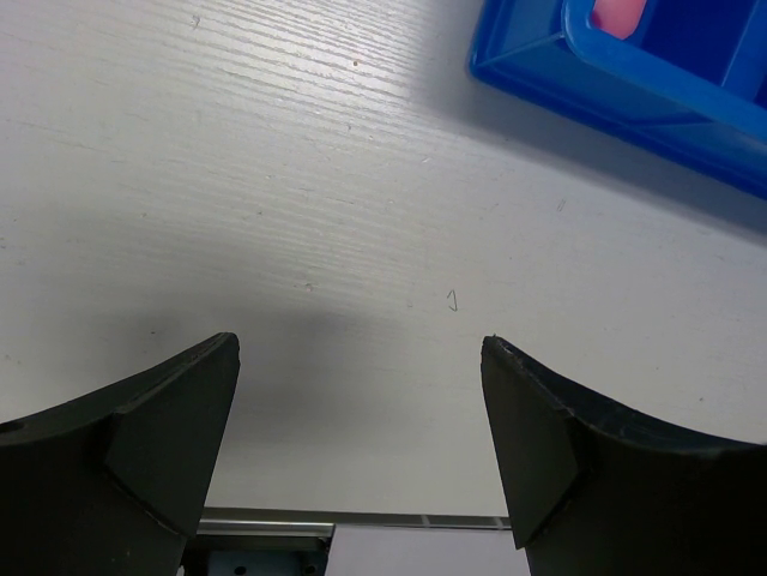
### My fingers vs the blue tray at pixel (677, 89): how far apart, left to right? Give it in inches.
right by 4.2

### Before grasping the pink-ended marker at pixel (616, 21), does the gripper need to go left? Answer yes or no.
no

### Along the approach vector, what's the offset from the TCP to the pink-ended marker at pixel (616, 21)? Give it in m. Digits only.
0.124

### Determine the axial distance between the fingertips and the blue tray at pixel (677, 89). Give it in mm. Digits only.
73

